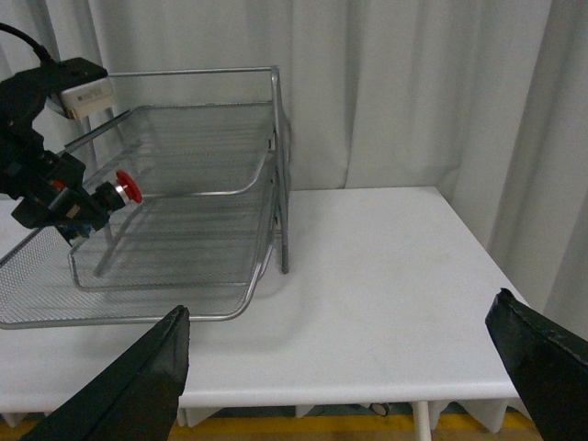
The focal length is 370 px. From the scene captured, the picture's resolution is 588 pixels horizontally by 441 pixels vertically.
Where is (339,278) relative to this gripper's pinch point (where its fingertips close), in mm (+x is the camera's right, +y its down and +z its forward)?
(55, 53, 415)

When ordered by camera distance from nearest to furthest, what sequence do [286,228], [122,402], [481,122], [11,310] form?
[122,402] < [11,310] < [286,228] < [481,122]

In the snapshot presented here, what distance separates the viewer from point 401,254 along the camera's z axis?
563 mm

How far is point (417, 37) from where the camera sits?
60.1 cm

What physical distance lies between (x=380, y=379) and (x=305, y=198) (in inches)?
15.64

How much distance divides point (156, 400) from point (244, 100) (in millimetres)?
602

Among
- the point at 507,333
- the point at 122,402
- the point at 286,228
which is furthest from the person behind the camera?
the point at 286,228

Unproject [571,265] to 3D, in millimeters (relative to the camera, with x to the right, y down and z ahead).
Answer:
(529, 79, 693)

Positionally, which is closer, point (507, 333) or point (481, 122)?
point (507, 333)

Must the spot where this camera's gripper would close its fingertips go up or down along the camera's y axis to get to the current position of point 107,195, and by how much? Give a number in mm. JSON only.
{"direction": "up", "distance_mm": 48}

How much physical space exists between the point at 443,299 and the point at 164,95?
0.544 m

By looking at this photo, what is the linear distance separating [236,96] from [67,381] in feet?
1.559

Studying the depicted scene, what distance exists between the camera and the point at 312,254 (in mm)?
561

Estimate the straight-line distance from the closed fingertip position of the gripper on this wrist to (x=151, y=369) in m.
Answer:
0.045

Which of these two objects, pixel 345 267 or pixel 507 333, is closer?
pixel 507 333

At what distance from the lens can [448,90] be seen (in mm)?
651

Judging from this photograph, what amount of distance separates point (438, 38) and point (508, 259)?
482mm

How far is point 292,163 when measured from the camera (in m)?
0.715

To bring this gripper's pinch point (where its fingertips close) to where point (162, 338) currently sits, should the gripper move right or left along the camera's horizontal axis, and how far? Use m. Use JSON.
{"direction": "left", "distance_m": 0.038}

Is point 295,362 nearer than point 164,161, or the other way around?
point 295,362

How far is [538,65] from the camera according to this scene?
0.602 meters

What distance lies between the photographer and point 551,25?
0.572 m

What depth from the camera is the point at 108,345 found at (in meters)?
0.416

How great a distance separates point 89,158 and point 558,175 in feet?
2.570

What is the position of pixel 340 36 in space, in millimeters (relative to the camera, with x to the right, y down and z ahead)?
(75, -307, 592)

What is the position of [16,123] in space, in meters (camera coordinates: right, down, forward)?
(-0.191, -0.070, 0.250)

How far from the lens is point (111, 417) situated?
0.065 meters
